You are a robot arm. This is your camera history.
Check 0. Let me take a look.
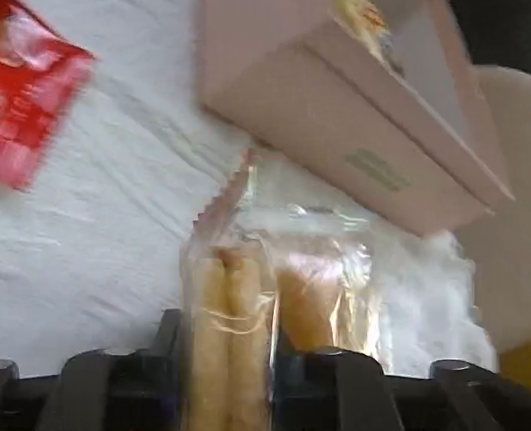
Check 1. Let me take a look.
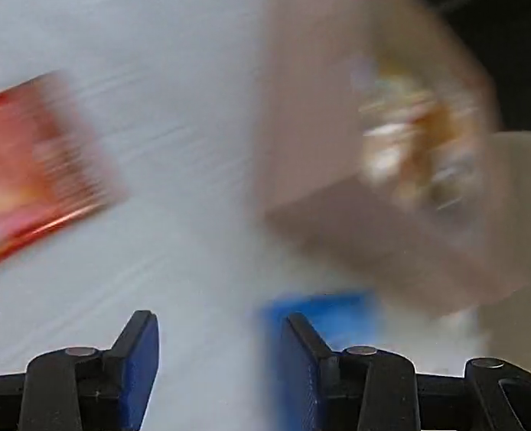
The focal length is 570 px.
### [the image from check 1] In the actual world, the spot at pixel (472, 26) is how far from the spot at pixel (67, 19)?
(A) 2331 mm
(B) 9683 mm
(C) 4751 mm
(A)

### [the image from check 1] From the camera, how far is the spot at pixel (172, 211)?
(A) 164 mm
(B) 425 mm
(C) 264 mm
(C)

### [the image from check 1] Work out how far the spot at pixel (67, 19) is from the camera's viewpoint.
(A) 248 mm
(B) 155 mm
(A)

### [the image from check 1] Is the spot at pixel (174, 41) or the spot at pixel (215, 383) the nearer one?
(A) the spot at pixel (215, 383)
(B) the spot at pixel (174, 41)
(A)

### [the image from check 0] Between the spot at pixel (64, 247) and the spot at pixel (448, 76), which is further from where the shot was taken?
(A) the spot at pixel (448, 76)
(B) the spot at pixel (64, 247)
(A)

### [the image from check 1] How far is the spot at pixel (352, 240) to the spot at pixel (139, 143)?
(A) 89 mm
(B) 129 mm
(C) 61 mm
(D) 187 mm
(B)

